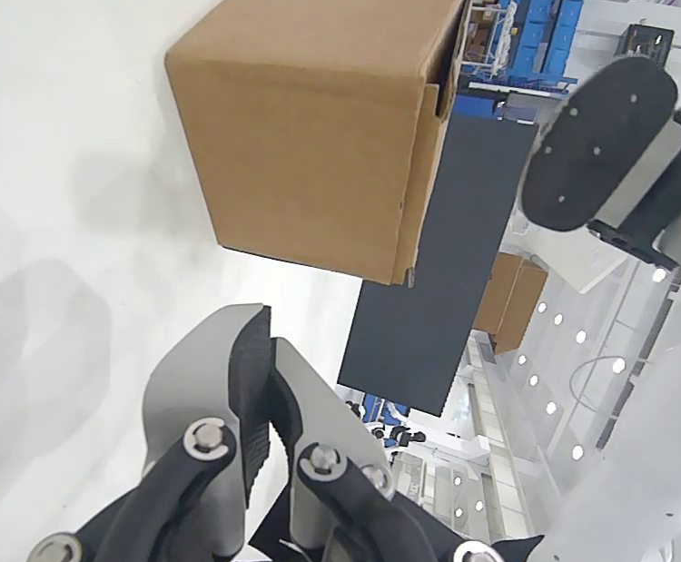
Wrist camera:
Operator: Let me know the depth of the spot at (18, 358). I need it in inches.
Robot: 4.0 inches
Operator: If I'm looking through this camera, how far away is the spot at (153, 248), in inches?
Robot: 6.0 inches
Operator: Where along the depth axis is the carton near (306, 125), counting from the camera, in inches?
Robot: 5.5 inches
